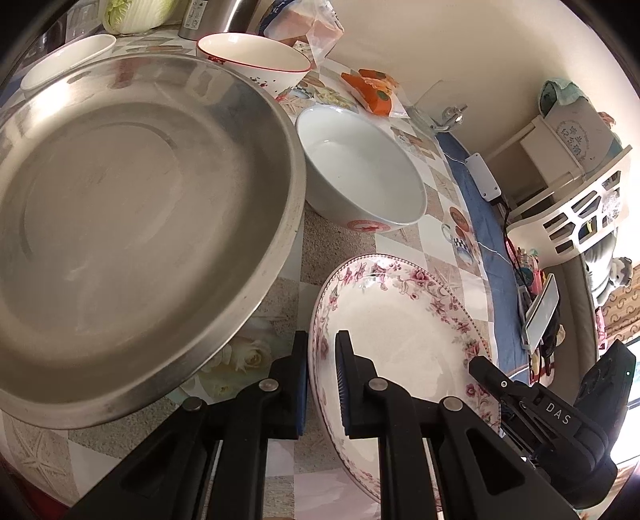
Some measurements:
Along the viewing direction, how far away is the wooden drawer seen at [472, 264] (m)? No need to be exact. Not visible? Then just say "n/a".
n/a
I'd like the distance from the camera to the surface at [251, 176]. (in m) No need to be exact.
~0.13 m
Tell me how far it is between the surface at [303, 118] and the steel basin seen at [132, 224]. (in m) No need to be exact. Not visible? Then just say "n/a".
~0.12 m
